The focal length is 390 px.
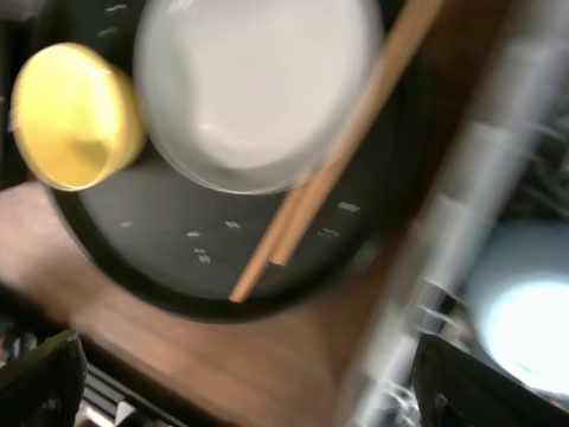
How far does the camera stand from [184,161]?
31.3 cm

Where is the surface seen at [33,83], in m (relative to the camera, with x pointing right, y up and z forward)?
(-0.225, 0.117, 0.321)

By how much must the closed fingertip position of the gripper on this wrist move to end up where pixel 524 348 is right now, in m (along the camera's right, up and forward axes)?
(0.118, -0.026, 0.090)

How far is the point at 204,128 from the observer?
0.318 m

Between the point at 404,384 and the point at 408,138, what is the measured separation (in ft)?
0.503

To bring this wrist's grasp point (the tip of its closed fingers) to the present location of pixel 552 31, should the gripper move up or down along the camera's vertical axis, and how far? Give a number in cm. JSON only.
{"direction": "up", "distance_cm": 11.8}

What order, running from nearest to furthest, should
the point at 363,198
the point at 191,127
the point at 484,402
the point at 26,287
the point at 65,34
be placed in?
the point at 484,402 < the point at 363,198 < the point at 191,127 < the point at 65,34 < the point at 26,287

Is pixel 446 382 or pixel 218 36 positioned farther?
pixel 218 36

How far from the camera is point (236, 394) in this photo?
0.373 meters

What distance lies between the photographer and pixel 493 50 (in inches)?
9.99

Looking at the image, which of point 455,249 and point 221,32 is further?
point 221,32

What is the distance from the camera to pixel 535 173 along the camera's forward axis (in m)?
0.248

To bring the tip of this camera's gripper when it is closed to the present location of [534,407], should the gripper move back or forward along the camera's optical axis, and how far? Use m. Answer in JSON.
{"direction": "back", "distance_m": 0.029}

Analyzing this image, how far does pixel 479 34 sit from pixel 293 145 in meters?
0.137

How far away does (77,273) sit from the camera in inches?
16.10

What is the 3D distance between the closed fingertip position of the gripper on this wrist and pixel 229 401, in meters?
0.326

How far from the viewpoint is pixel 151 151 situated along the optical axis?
34.3cm

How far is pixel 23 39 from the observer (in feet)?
1.123

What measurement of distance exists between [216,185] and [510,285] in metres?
0.204

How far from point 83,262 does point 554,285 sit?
40.6 centimetres

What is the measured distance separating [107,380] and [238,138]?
0.306m

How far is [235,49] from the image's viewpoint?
0.297 m

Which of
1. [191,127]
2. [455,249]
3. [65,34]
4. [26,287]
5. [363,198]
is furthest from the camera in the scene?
[26,287]

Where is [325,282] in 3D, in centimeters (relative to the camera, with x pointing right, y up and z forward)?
(3.1, -5.4, 30.3)

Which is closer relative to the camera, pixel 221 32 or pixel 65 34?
pixel 221 32

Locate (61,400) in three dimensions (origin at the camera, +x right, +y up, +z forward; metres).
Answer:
(-0.049, -0.041, 0.079)

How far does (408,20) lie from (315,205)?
0.135 metres
